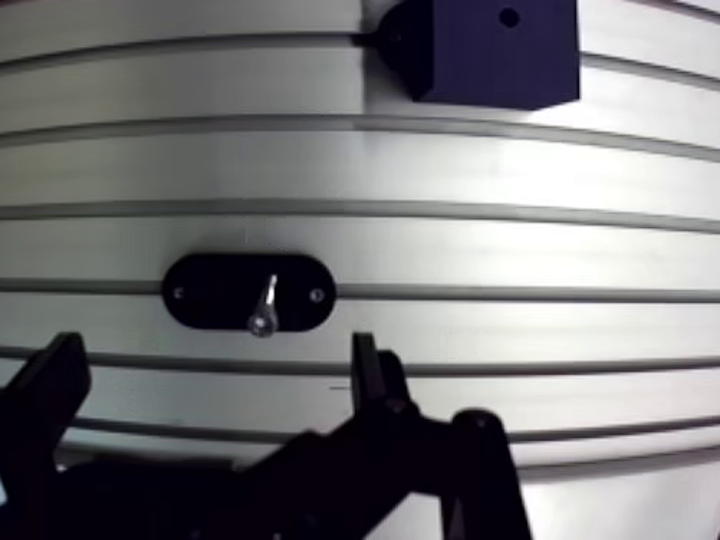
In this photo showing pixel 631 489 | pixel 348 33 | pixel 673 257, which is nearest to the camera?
pixel 348 33

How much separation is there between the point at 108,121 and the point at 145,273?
99 millimetres

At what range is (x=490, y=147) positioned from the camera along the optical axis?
31.6cm

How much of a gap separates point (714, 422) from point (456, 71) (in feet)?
1.133

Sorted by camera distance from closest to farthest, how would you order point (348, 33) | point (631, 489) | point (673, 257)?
point (348, 33) < point (673, 257) < point (631, 489)

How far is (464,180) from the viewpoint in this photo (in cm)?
32.0

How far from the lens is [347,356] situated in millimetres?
338

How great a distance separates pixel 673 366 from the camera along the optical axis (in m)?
0.354

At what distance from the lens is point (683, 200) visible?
32.6 cm

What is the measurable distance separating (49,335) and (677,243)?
0.432 metres

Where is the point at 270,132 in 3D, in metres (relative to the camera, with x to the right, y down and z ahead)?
(-0.051, -0.080, 0.311)

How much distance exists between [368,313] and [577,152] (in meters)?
0.164

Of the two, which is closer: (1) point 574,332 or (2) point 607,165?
(2) point 607,165

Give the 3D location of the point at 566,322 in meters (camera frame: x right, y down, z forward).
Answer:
(0.135, 0.033, 0.339)

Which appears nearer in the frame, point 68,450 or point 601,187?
point 601,187

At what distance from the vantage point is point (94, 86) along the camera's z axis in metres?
0.299

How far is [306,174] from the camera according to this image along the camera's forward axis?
316mm

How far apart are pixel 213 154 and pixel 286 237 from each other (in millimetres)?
66

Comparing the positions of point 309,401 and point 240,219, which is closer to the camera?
point 240,219

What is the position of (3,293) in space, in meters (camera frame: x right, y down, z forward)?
(-0.245, 0.015, 0.322)

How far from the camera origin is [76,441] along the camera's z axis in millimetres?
346

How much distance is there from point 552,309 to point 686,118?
16.2 cm

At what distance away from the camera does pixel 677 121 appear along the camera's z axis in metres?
0.315
